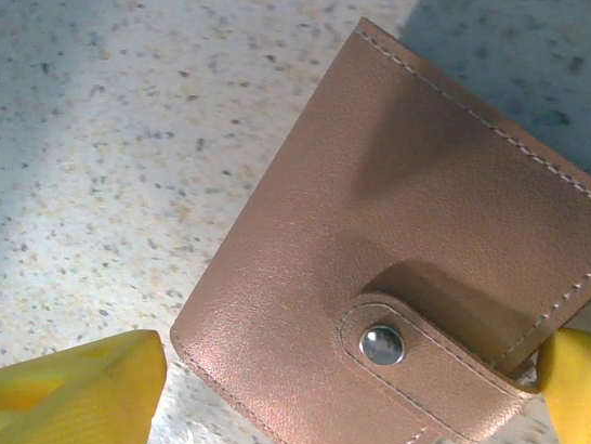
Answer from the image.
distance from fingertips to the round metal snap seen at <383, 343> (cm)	0.8
